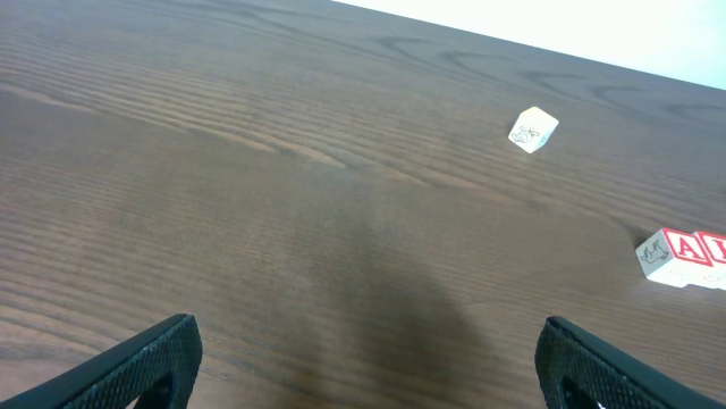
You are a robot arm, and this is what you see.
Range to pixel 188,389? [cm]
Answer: 9.2 cm
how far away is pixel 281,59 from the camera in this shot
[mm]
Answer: 413 mm
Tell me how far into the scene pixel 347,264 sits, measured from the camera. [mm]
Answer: 254 mm
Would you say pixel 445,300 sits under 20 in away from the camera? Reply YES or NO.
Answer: YES
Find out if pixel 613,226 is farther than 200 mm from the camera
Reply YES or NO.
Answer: YES
